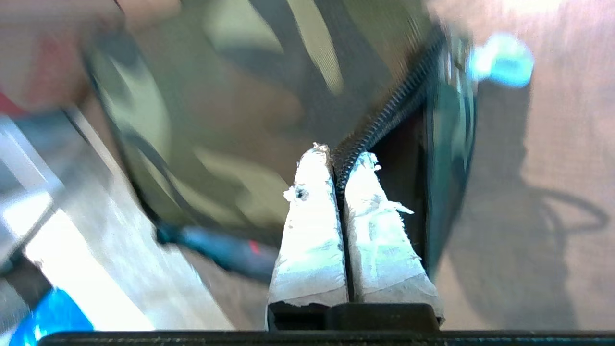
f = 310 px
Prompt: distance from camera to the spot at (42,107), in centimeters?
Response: 56.8 centimeters

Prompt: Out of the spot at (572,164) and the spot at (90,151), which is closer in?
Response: The spot at (572,164)

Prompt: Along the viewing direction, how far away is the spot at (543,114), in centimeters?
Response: 26.5 centimeters

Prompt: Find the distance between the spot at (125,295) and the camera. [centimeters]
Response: 101.6 centimeters

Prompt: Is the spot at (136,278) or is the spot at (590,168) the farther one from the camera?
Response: The spot at (136,278)

